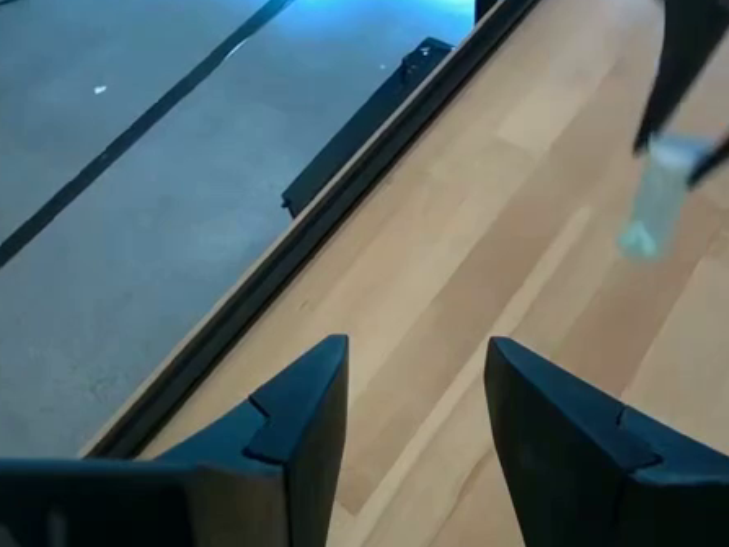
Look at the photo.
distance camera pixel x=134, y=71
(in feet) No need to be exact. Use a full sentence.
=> Pixel x=134, y=71 is at a depth of 6 ft.
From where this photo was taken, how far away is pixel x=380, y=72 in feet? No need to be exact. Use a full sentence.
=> Pixel x=380, y=72 appears at a camera distance of 6 ft.
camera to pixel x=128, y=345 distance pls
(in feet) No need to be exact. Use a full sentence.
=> The range from the camera to pixel x=128, y=345 is 5 ft.
